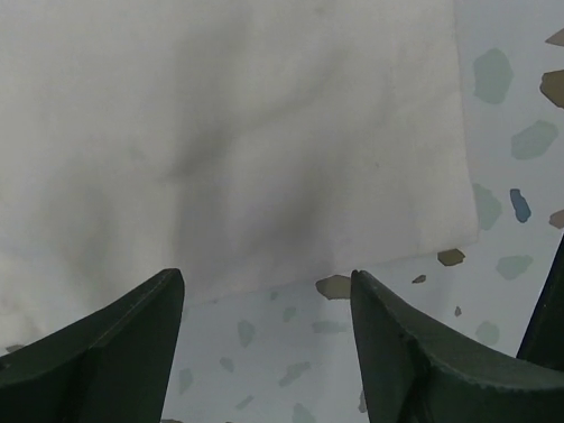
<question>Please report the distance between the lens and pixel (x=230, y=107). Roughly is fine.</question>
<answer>16 cm</answer>
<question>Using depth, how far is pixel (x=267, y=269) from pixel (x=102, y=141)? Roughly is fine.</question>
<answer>8 cm</answer>
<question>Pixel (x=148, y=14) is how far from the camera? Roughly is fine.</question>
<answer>15 cm</answer>
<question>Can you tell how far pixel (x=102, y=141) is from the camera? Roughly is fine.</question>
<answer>16 cm</answer>
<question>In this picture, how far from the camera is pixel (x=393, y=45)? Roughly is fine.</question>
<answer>15 cm</answer>
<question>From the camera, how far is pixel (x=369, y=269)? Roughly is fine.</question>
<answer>18 cm</answer>
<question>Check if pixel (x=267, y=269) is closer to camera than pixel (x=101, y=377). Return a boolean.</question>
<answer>false</answer>
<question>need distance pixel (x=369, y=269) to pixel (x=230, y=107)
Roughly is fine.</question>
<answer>9 cm</answer>
